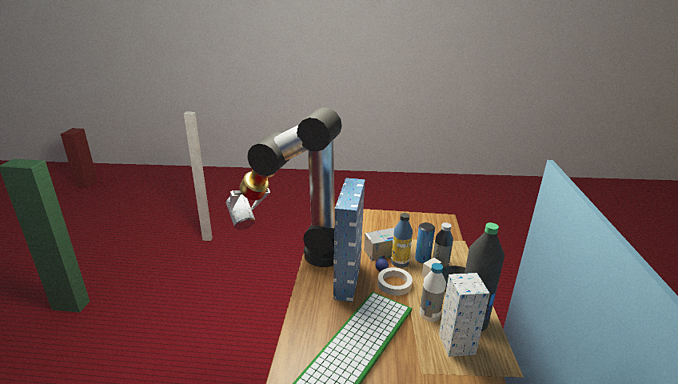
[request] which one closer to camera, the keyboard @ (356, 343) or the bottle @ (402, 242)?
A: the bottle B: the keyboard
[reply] B: the keyboard
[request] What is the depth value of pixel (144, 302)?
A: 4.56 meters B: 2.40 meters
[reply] B: 2.40 meters
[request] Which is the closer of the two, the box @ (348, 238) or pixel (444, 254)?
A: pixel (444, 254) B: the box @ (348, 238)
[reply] B: the box @ (348, 238)
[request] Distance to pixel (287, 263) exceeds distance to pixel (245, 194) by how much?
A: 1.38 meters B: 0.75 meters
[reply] A: 1.38 meters
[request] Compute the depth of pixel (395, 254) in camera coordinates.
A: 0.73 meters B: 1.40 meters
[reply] B: 1.40 meters
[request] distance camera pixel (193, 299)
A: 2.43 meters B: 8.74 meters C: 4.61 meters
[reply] A: 2.43 meters
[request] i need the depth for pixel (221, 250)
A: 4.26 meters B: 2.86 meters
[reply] B: 2.86 meters
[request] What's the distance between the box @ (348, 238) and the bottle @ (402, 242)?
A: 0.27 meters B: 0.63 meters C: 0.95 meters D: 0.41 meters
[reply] A: 0.27 meters
